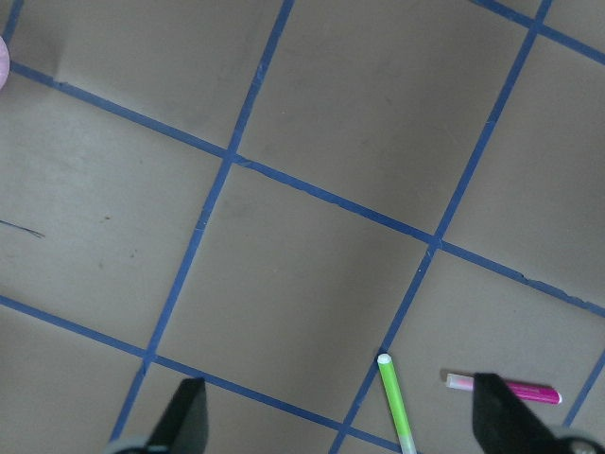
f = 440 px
### Does the TCP fall short of the pink pen located at (544, 394) after 510 mm along its heading?
no

### Which way is the pink pen located at (544, 394) from the gripper, left or right?
right

### Tell me whether the pink pen located at (544, 394) is above or below the gripper axis in the wrist view, and how far. Measure in millimetres. Count down as positive.
170

